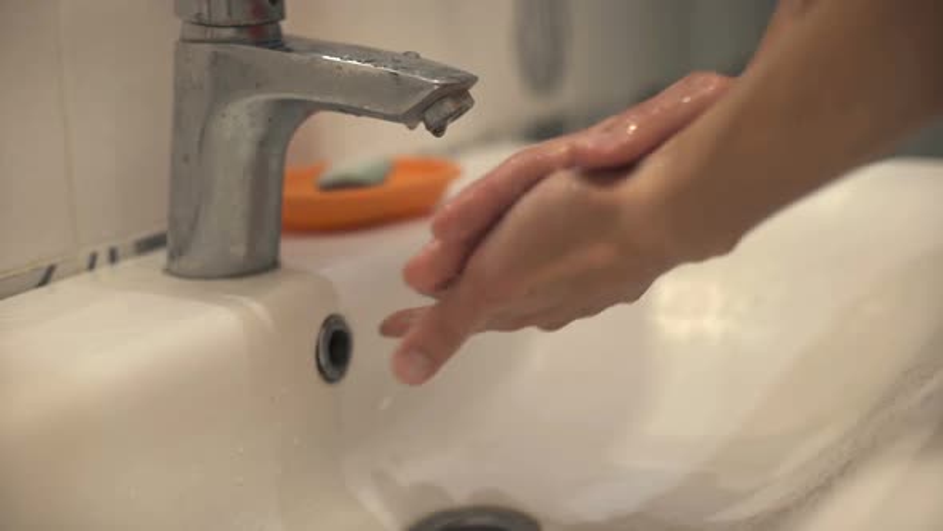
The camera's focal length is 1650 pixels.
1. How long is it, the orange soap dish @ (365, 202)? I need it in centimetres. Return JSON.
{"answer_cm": 12.0}
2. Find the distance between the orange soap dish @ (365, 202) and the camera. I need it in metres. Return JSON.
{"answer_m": 1.069}
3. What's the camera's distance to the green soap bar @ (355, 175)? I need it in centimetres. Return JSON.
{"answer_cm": 108.5}
